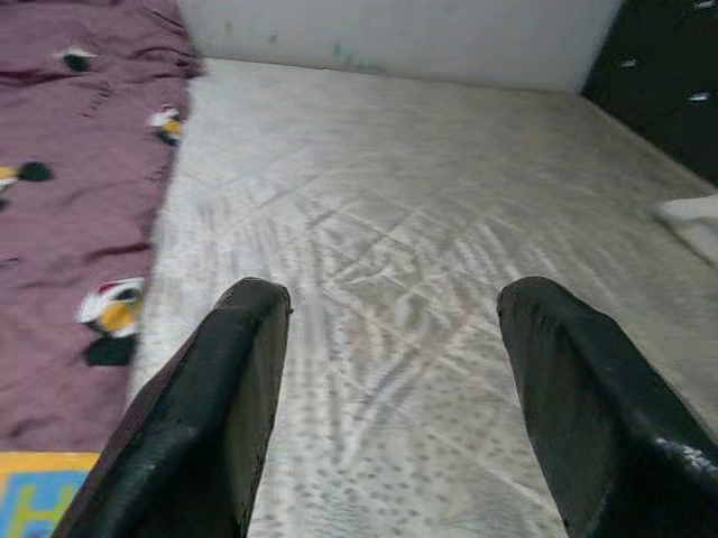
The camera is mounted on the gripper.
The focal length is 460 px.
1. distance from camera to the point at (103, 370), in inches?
18.0 in
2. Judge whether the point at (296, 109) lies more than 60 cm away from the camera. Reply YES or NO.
YES
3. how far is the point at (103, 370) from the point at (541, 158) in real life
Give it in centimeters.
98.8 cm
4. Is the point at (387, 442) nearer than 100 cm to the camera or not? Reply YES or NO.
YES
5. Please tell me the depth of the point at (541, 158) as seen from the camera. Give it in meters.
1.076 m
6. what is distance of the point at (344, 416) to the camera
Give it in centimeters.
48.3 cm
